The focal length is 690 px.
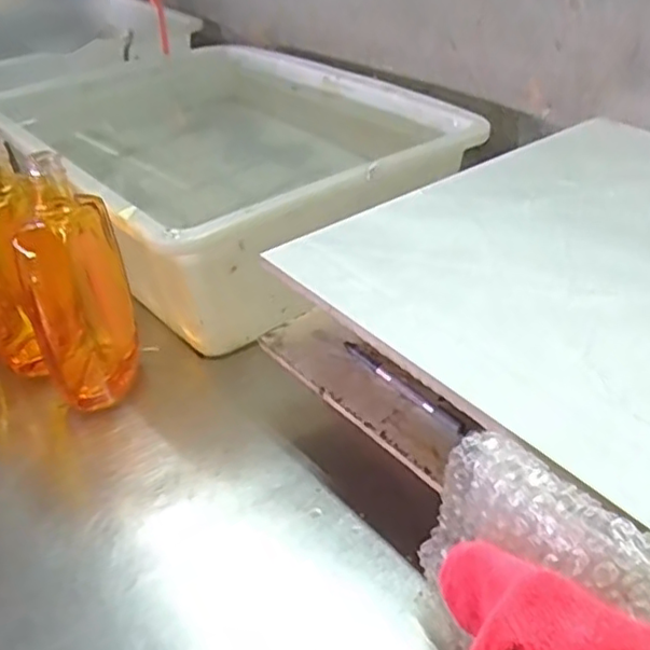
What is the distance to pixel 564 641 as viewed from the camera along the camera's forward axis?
0.24m

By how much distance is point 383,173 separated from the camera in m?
0.64

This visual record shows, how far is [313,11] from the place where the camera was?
1035 mm

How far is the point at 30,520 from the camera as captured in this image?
0.48 meters

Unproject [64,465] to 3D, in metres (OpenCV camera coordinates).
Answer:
(-0.201, 0.108, 0.524)

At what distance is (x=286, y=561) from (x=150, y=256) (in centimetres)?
28.3

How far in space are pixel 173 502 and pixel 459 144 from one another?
45.2 cm

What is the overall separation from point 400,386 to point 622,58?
423 mm

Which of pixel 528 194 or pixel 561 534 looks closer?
pixel 561 534

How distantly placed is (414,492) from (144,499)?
19.6 centimetres

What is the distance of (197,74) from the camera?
1.06 meters

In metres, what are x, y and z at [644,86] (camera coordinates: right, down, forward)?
(0.301, -0.224, 0.675)

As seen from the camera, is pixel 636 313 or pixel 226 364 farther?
pixel 226 364

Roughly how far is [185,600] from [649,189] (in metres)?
0.48

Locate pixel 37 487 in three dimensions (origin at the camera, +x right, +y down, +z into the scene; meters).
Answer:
(-0.214, 0.121, 0.506)

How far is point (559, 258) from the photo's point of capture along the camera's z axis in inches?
19.26

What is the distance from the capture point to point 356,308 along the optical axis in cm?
45.8

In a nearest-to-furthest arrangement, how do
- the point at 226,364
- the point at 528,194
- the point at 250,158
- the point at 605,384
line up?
the point at 605,384 < the point at 528,194 < the point at 226,364 < the point at 250,158

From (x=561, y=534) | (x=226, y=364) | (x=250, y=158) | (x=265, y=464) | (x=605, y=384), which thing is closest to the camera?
(x=561, y=534)

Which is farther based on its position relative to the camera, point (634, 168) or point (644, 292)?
point (634, 168)

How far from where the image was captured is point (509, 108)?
0.81 meters

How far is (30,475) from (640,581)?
0.43 metres

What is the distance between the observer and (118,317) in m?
0.61
